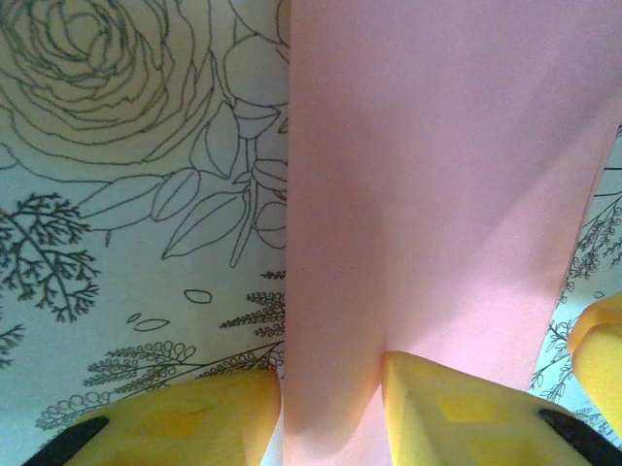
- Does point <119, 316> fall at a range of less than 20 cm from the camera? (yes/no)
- yes
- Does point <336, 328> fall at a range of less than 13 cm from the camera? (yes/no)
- yes
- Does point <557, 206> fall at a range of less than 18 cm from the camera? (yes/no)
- yes
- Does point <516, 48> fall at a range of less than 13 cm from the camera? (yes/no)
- yes
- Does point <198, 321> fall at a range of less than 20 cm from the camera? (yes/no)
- yes
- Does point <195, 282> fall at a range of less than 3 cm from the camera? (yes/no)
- no
